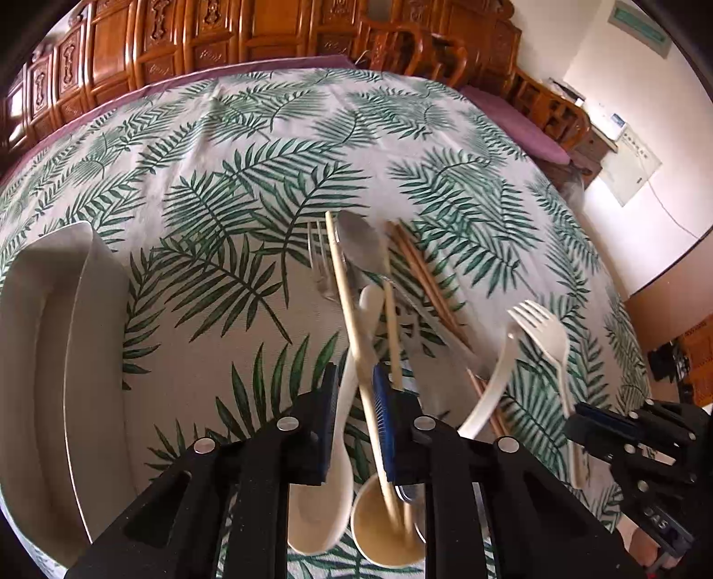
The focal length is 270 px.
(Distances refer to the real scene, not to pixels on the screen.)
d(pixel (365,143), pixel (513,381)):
26.3 cm
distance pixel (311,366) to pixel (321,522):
8.4 cm
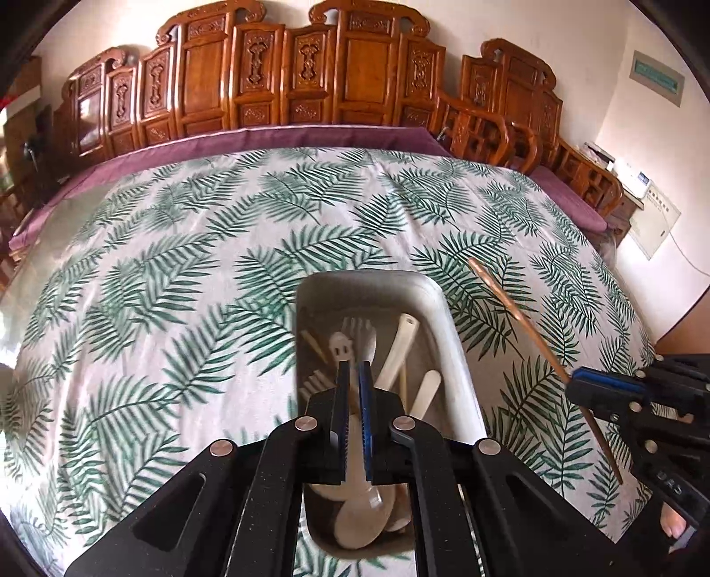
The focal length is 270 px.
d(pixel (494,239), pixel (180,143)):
116.3 cm
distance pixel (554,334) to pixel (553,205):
46.5 cm
